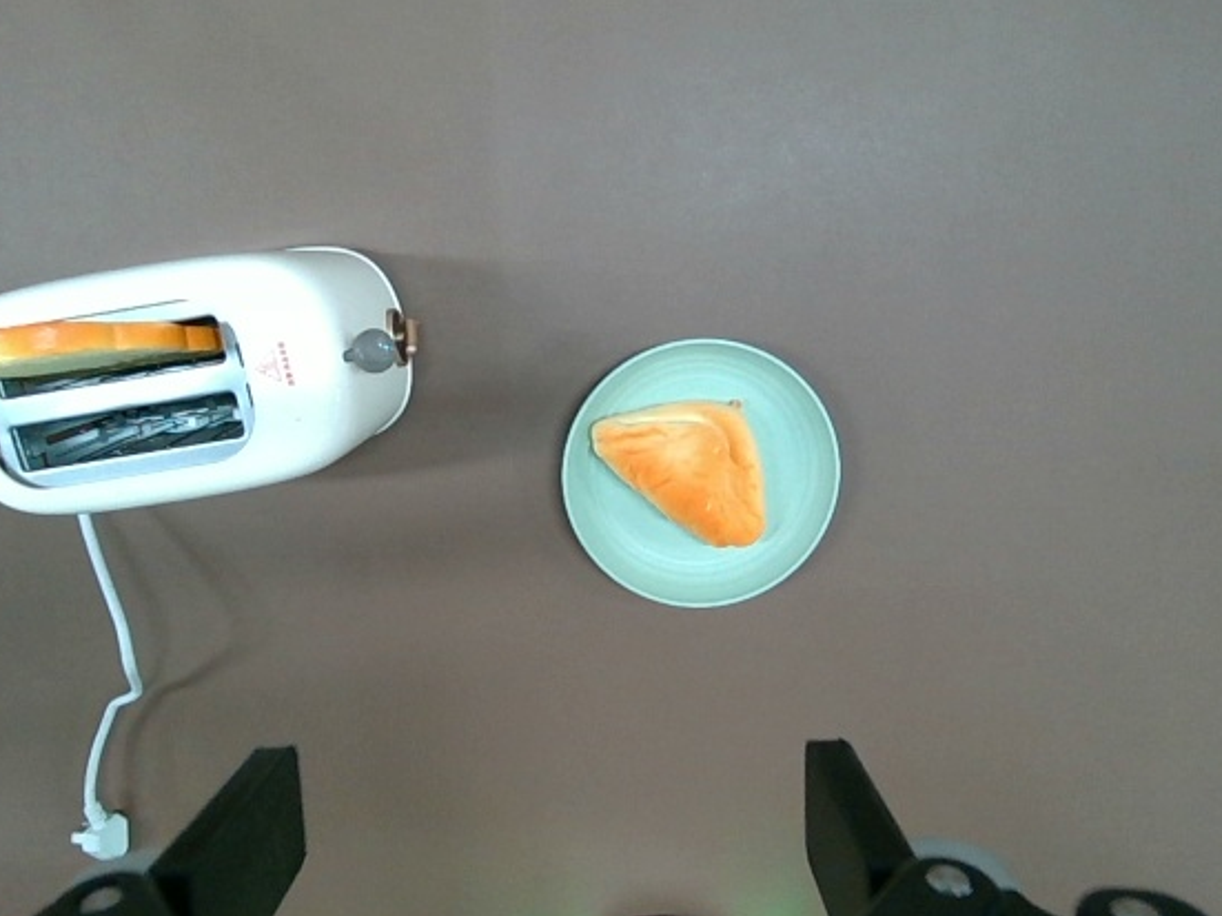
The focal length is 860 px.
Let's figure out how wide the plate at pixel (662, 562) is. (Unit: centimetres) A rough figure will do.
20 cm
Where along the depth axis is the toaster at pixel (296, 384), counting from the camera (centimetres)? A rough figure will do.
46 cm
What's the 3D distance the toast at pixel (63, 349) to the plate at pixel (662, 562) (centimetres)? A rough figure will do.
41 cm
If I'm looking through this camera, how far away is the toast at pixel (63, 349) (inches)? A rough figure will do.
15 in
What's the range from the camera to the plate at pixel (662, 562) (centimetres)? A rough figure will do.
64 cm
